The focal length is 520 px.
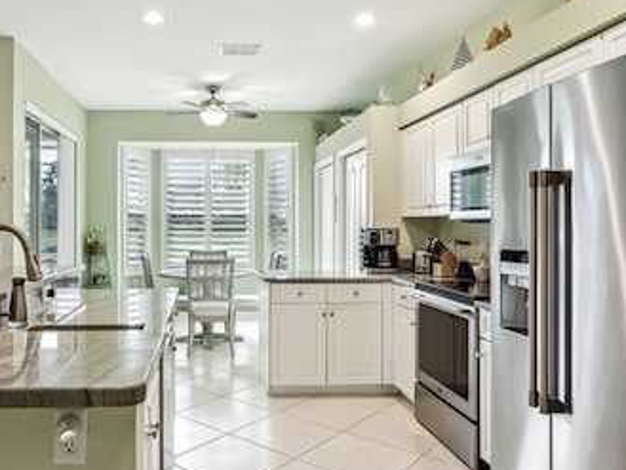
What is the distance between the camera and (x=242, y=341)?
5.60 metres

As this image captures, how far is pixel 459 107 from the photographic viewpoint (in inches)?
143

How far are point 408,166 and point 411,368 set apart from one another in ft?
5.37

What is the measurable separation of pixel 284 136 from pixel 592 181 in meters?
4.94

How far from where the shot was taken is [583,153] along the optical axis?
1.78 metres

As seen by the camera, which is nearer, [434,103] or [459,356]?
[459,356]

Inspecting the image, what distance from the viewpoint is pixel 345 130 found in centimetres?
526

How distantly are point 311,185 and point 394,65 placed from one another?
6.98 feet

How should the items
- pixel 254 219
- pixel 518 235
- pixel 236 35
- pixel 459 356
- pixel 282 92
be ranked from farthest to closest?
1. pixel 254 219
2. pixel 282 92
3. pixel 236 35
4. pixel 459 356
5. pixel 518 235

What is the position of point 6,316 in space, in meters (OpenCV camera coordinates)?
(-1.27, 0.34, 1.96)

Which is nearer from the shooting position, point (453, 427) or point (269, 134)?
point (453, 427)

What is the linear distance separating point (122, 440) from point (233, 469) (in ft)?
5.89

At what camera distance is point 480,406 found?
2.77 m

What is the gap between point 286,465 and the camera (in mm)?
2728

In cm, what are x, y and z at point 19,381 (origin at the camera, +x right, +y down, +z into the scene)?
(-53, 26, 86)

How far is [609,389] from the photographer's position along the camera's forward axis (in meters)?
1.68

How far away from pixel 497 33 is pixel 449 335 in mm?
1811

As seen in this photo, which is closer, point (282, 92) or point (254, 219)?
point (282, 92)

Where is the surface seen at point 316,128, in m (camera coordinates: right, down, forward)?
(0.00, -1.31, 6.47)

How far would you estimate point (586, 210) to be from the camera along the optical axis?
1.75 meters

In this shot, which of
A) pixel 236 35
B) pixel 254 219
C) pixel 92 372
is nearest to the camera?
pixel 92 372

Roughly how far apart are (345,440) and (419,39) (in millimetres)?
2905

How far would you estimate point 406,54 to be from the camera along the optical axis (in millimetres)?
4444
